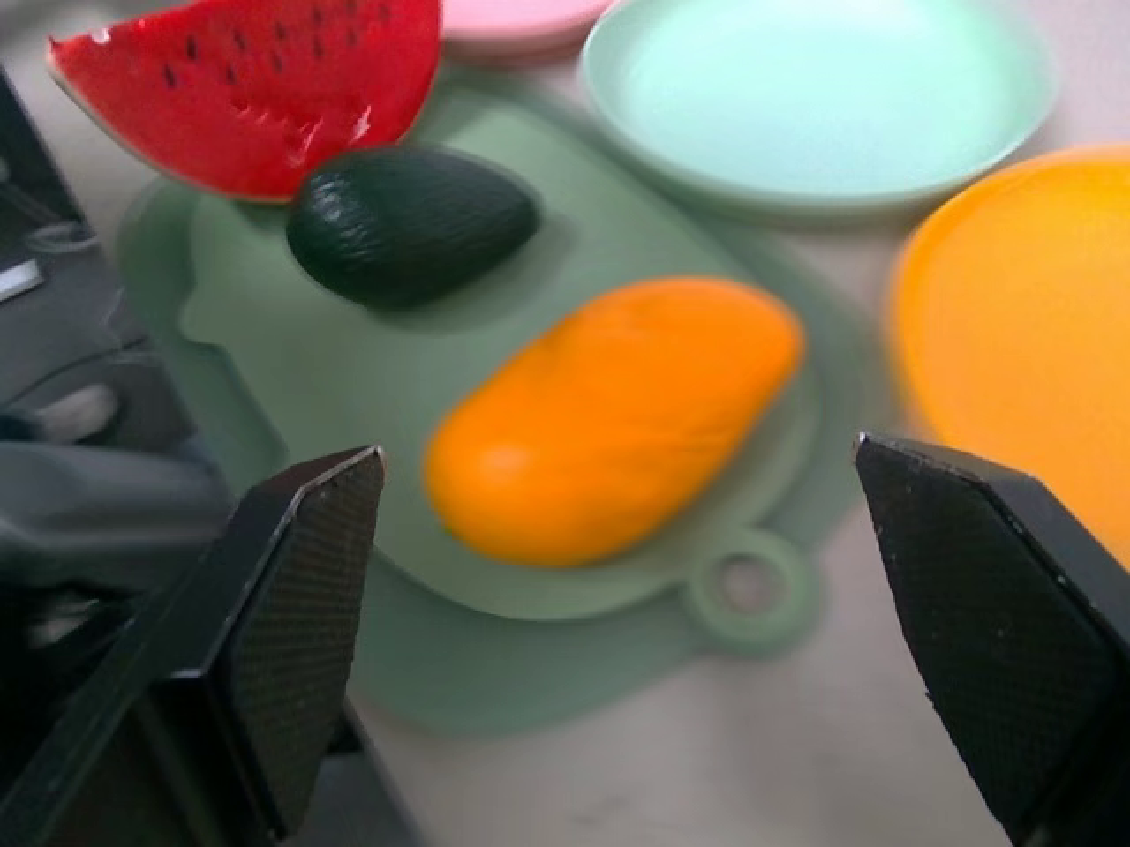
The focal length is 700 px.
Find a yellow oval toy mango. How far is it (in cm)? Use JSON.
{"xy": [622, 410], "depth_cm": 17.3}
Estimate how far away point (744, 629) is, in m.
0.189
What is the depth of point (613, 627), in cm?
19.3
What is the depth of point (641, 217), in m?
0.279
